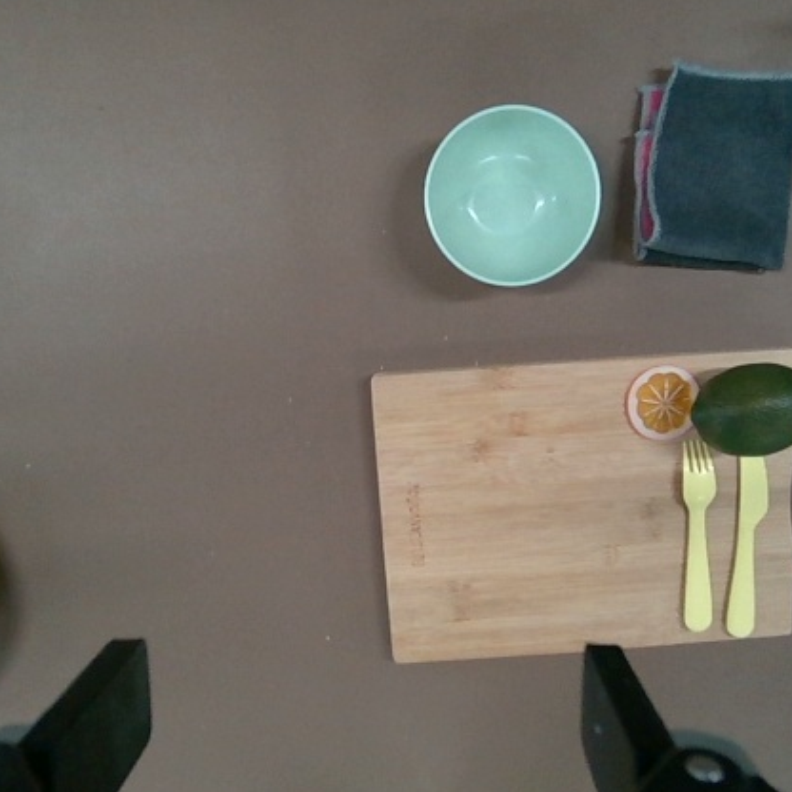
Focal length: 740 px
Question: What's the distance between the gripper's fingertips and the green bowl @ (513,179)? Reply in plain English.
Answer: The green bowl lies roughly 43.5 cm from the fingertips.

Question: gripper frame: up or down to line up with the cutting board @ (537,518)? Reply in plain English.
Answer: In the tool frame, pointing straight at the cutting board @ (537,518) requires the gripper to move down.

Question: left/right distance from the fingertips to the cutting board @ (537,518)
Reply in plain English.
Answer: Relative to the jaws, the side-to-side position of the cutting board @ (537,518) is 10.6 cm to the right.

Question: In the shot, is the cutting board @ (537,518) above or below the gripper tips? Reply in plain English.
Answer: In the shot, the cutting board @ (537,518) is above the gripper tips.

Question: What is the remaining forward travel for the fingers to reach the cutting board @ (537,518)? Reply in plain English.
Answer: Depth-wise, along the approach, the cutting board @ (537,518) lies in front of the fingers by 40.8 cm.

